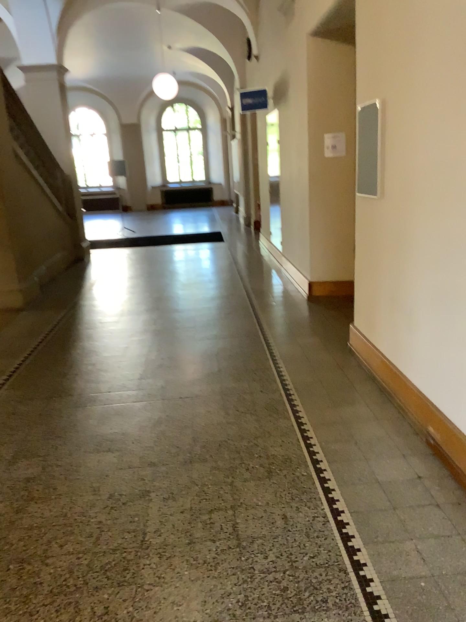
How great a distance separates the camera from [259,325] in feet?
16.1

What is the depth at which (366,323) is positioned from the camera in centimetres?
372

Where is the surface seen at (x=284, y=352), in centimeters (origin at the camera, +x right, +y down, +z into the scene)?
(43, 39, 422)

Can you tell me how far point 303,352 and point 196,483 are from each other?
73.7 inches

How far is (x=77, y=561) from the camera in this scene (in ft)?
6.82

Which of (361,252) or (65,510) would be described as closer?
(65,510)

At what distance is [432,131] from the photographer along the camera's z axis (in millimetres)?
2504

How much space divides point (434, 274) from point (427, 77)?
96 cm

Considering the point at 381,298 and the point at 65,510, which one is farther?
the point at 381,298

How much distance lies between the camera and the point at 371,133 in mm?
3373

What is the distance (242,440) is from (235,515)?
2.18ft

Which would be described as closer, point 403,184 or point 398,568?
point 398,568

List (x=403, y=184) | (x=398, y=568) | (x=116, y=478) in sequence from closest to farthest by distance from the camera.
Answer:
(x=398, y=568) < (x=116, y=478) < (x=403, y=184)

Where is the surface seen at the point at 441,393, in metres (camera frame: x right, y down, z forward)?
(1.05, 0.45, 2.59)

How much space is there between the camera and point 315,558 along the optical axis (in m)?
2.01

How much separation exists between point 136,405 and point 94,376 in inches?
26.5

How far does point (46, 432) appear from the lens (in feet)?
10.3

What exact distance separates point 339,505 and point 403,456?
0.54 metres

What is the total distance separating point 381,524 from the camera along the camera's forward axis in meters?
2.18

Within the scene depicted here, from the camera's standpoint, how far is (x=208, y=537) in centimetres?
217

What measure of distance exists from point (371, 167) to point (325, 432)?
1727 mm

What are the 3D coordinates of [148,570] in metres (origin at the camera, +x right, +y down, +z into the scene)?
(-0.33, 1.04, 2.01)

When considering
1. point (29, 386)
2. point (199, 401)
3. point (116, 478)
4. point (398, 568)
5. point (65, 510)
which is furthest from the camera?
point (29, 386)
